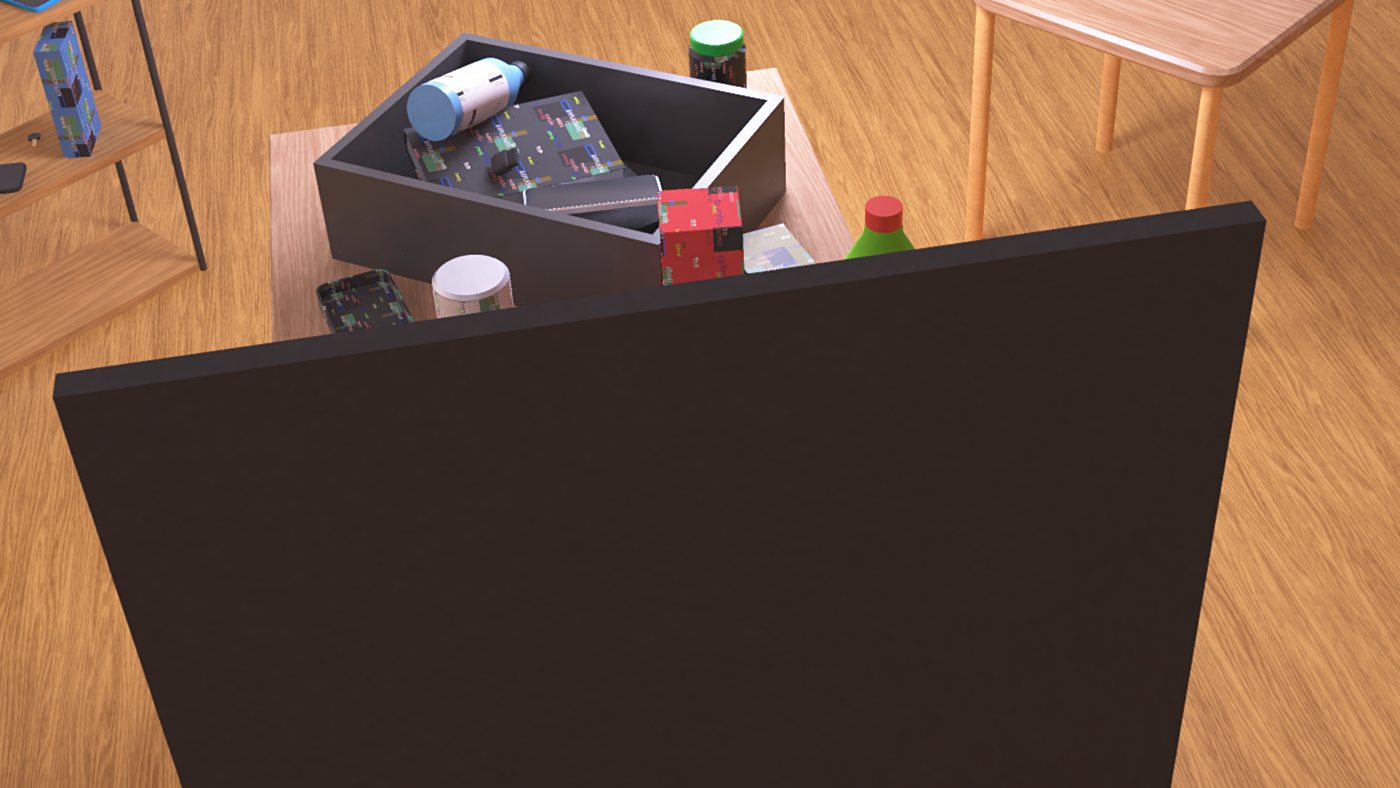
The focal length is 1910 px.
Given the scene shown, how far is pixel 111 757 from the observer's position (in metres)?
2.326

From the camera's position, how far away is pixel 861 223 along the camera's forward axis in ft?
10.357

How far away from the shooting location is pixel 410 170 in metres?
2.121

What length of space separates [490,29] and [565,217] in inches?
77.65

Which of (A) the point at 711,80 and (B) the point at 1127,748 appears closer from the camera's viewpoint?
(B) the point at 1127,748

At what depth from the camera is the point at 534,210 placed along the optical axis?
1.881 metres

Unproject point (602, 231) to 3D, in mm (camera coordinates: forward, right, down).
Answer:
(1847, -94, -157)

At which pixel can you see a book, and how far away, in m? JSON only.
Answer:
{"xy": [541, 143], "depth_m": 2.042}

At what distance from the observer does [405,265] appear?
2.000m

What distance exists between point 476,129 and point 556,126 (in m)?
0.086

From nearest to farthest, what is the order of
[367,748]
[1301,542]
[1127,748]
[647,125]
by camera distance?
[367,748], [1127,748], [647,125], [1301,542]

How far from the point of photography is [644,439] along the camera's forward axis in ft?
3.386

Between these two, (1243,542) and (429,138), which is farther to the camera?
(1243,542)

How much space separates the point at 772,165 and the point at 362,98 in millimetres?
1692

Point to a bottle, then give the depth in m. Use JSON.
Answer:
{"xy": [465, 97], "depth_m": 2.001}

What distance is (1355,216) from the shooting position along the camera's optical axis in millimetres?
3108

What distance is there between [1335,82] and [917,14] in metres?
1.002

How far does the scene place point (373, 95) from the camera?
11.687 ft

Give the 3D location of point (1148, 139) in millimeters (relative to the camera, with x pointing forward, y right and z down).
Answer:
(3319, 781, -443)
